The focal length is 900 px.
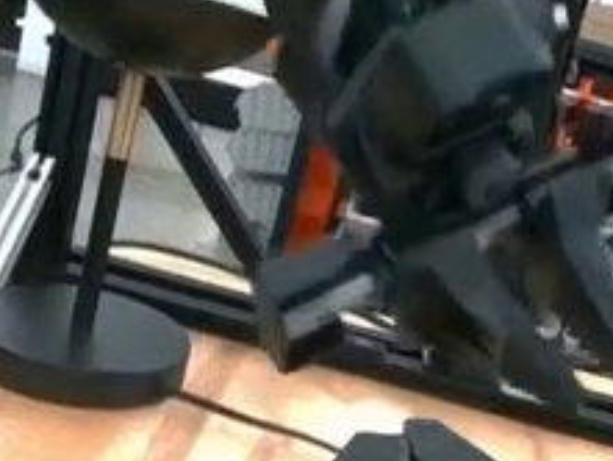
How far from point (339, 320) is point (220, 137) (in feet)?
8.396

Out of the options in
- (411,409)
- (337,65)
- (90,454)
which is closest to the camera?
(337,65)

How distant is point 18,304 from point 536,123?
0.426 m

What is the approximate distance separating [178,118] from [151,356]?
7.64 inches

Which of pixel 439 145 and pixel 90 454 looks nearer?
pixel 439 145

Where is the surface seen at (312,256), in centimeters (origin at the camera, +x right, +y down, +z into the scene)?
(0.2, 0.9, 31.1)

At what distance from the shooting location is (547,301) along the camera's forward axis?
32.5 centimetres

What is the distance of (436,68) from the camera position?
0.938 ft

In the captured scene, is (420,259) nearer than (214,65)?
Yes

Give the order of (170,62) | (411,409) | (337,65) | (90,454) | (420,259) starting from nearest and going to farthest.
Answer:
(420,259), (337,65), (90,454), (170,62), (411,409)

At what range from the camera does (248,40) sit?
563 millimetres

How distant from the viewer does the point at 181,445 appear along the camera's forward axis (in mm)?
543

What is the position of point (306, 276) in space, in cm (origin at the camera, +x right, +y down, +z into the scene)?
(0.0, 1.6, 30.4)

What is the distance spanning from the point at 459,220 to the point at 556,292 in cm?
4.3

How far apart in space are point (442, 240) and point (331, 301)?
4.3cm

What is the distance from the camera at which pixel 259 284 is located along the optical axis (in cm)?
30.2

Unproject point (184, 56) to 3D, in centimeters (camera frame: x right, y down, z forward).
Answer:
(-7.5, -10.6, 56.7)

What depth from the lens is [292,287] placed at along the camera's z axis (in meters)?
0.300

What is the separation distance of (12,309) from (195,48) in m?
0.222

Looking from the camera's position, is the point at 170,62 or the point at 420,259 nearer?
the point at 420,259

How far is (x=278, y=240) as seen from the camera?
2.629 m

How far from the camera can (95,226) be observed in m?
0.606

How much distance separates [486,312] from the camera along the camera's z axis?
305 millimetres
